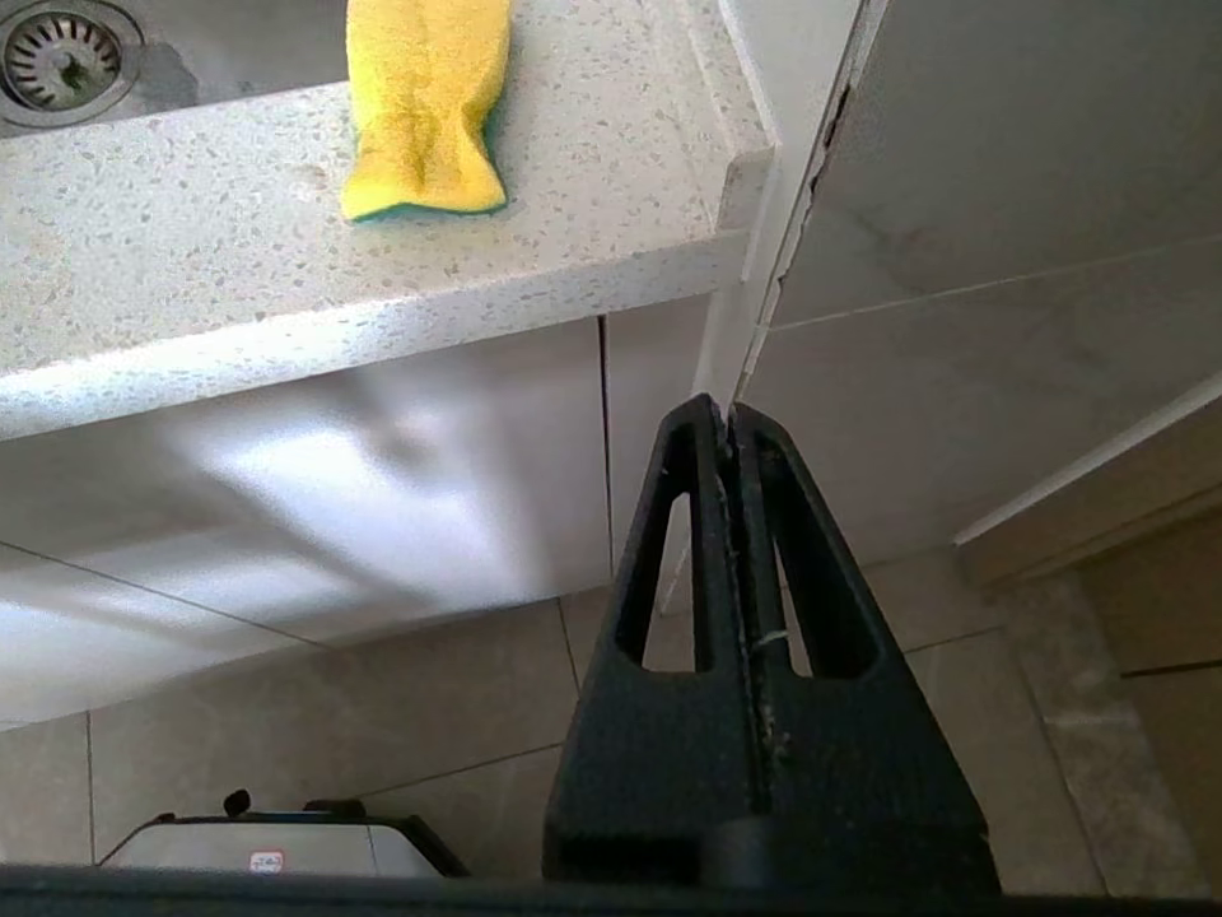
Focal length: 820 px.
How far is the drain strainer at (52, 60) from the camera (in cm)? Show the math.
Real span ≈ 9.1 cm
Edge pixels: (3, 57), (118, 65)
Span in pixels = √((118 − 3)² + (65 − 57)²) = 115 px
Distance = focal length × real span / span in pixels = 820 × 9.1 / 115 = 64.9 cm
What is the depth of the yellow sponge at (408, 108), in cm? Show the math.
Real span ≈ 5.0 cm
Edge pixels: (352, 107), (489, 111)
Span in pixels = √((489 − 352)² + (111 − 107)²) = 137 px
Distance = focal length × real span / span in pixels = 820 × 5.0 / 137 = 29.9 cm
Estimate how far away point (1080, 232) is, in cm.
34.3
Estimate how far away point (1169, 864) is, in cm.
110.5
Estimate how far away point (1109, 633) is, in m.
1.165
